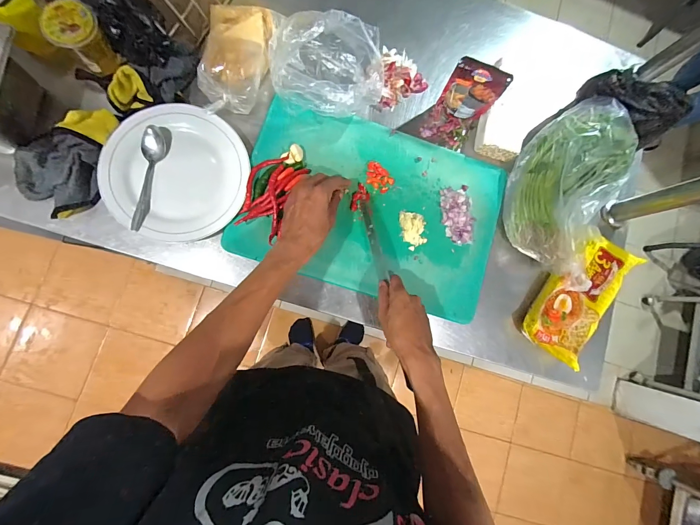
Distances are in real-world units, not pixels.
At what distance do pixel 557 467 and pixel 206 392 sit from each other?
1763 mm

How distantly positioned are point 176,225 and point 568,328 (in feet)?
2.225

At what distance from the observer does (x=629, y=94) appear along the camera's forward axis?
515mm

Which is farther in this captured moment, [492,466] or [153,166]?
[492,466]

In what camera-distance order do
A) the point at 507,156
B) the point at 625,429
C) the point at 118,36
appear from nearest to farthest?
the point at 118,36, the point at 507,156, the point at 625,429

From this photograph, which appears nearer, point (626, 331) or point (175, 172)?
point (175, 172)

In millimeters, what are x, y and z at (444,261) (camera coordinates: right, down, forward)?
(165, -2, 552)

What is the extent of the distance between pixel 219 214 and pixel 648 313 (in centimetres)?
198.2

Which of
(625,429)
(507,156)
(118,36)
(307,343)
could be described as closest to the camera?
(118,36)

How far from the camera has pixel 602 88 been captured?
533 mm

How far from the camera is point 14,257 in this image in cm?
126.1

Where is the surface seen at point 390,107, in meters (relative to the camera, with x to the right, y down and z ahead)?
(0.075, -0.287, 0.583)

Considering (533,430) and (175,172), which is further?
(533,430)

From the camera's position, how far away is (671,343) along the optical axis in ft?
5.217

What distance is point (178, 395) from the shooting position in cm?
30.3

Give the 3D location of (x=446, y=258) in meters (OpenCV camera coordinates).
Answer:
(0.169, -0.007, 0.553)

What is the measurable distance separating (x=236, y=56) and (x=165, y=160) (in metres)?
0.198

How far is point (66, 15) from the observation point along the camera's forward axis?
17.15 inches

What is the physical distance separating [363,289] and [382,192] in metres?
0.172

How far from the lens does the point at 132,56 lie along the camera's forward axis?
0.481m

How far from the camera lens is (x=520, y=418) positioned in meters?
1.437

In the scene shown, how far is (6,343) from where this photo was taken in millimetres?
1249

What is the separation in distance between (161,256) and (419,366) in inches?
17.43
